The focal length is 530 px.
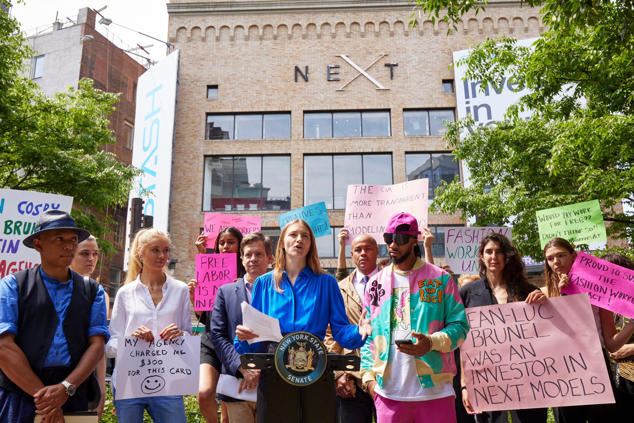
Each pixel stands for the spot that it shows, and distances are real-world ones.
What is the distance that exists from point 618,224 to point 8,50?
48.0 ft

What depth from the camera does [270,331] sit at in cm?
316

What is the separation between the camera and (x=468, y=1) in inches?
293

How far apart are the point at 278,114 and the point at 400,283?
23.8 metres

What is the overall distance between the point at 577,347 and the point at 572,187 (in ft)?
29.7

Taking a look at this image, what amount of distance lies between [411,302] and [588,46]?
801cm

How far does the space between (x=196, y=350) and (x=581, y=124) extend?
7643 mm

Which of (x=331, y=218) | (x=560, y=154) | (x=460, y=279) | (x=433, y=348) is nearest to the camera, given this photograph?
(x=433, y=348)

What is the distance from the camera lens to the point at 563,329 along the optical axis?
417 centimetres

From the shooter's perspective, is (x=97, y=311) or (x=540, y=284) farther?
(x=540, y=284)

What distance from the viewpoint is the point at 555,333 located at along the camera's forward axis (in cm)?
417

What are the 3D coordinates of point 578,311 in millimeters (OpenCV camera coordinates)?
(2048, 785, 4165)

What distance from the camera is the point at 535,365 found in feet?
13.5

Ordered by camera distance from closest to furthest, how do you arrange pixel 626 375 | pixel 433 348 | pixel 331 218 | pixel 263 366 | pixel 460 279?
pixel 263 366 → pixel 433 348 → pixel 626 375 → pixel 460 279 → pixel 331 218

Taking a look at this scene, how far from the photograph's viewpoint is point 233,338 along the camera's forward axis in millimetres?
4086

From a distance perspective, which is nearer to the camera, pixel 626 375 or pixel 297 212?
pixel 626 375

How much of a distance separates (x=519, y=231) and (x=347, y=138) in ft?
47.9

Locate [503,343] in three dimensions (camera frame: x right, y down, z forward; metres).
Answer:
(1.47, 1.04, 4.18)

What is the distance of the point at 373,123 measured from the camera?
26.4 metres

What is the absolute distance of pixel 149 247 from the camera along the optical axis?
4195mm

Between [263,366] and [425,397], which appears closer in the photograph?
[263,366]

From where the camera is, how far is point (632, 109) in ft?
32.0

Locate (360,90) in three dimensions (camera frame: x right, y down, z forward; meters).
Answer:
(2.18, -6.04, 26.48)
